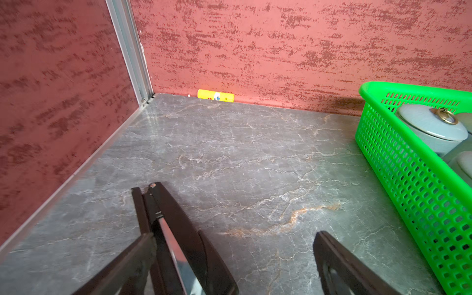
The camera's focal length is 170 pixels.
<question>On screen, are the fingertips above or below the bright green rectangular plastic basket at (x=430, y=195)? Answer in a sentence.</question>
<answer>In the image, the fingertips are below the bright green rectangular plastic basket at (x=430, y=195).</answer>
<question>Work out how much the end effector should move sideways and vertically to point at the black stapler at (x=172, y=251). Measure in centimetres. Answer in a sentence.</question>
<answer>The in-plane displacement between the gripper axis and the black stapler at (x=172, y=251) amounts to 6 centimeters to the left and 7 centimeters down.</answer>
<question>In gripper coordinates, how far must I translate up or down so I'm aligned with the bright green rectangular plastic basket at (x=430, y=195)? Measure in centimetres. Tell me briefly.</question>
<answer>Move 4 centimeters down.</answer>
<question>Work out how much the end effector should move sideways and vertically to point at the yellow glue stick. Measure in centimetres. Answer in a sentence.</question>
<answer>The in-plane displacement between the gripper axis and the yellow glue stick amounts to 7 centimeters to the left and 0 centimeters up.</answer>
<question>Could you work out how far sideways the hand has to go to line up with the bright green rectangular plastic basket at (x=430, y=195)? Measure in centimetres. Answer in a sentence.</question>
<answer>The off-center distance of the bright green rectangular plastic basket from the gripper centerline is 21 centimeters to the right.</answer>
